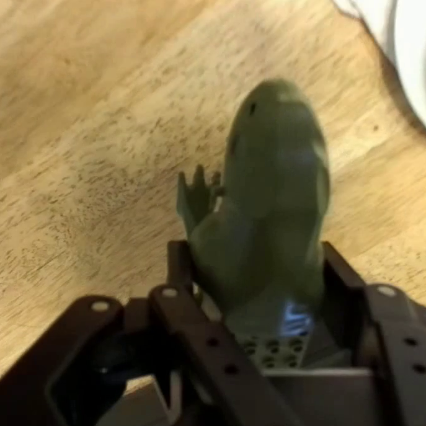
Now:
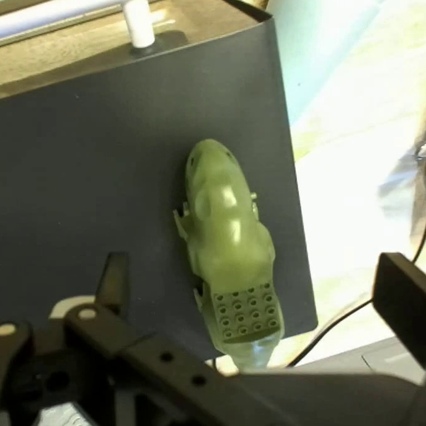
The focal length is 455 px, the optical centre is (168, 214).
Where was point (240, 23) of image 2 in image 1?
out of view
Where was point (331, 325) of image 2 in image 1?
out of view
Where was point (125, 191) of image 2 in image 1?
out of view
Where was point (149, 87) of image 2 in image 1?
out of view
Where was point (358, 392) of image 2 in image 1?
on the gripper
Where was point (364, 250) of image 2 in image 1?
out of view
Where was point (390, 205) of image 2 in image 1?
out of view
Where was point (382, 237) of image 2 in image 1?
out of view
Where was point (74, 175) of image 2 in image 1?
out of view
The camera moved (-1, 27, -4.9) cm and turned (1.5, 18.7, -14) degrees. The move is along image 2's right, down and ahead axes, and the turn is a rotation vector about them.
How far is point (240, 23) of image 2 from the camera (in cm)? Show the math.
Same point in image 1: out of view, so can't triangulate
Estimated depth ≈ 23.4 cm
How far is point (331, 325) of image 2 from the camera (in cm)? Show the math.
Same point in image 1: out of view, so can't triangulate
Estimated depth ≈ 58.3 cm
